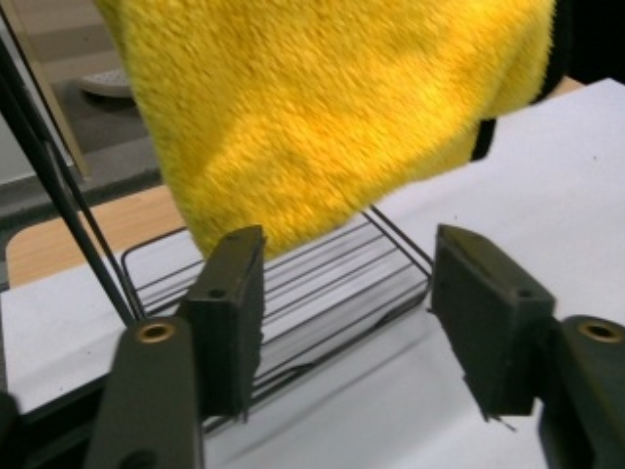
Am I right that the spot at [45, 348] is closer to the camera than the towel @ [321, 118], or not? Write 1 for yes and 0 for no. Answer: 0
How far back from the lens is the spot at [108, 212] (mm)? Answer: Its depth is about 433 millimeters.
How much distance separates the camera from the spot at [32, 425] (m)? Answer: Around 0.060 meters.
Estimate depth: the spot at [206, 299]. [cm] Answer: Around 7.1 centimeters.
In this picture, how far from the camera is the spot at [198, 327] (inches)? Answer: Around 2.8 inches.
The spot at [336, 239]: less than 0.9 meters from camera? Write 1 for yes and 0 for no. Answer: 1
